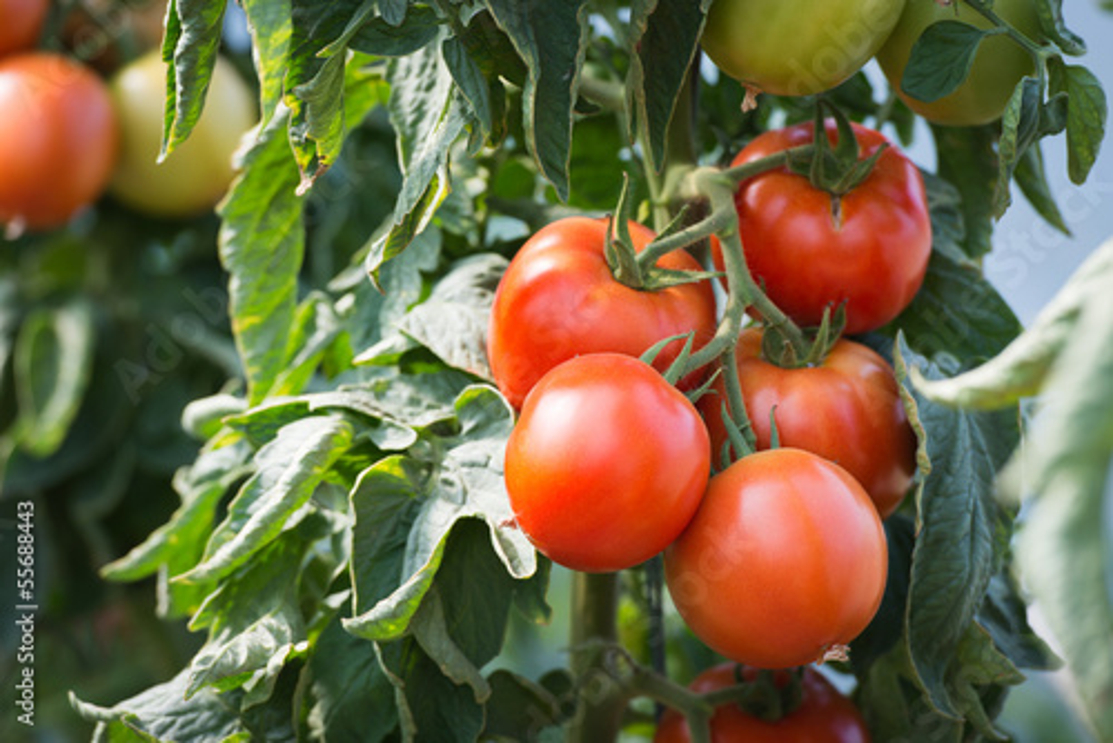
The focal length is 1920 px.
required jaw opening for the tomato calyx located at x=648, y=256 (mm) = 34
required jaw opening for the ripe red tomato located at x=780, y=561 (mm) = 69
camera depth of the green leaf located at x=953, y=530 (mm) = 650
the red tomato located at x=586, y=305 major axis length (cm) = 7.4
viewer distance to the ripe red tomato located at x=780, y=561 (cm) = 60.1
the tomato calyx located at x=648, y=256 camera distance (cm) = 63.5
